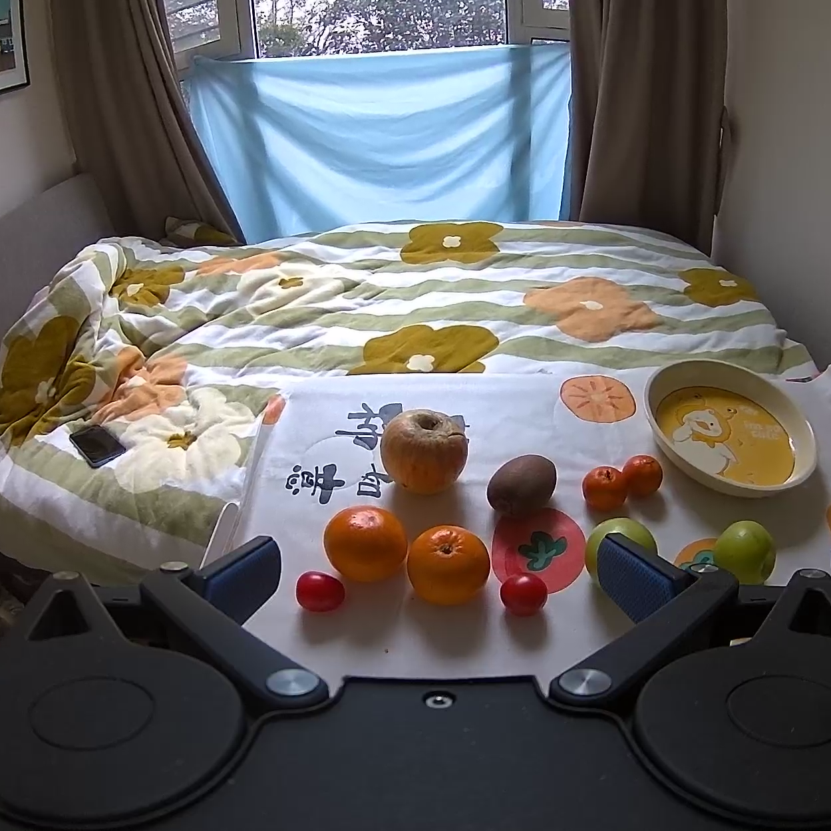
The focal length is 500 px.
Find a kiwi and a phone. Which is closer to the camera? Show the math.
Kiwi: at (526, 481), depth ~ 39.6 cm
Phone: at (94, 442), depth ~ 78.2 cm
Compare the depths: 39.6 < 78.2
Closer to the camera: kiwi
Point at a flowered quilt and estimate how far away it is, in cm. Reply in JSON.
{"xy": [171, 348], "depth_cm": 101.5}
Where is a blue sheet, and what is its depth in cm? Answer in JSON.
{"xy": [315, 142], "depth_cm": 148.1}
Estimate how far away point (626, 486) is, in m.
0.398
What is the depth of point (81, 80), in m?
1.042
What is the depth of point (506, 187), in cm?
162.2
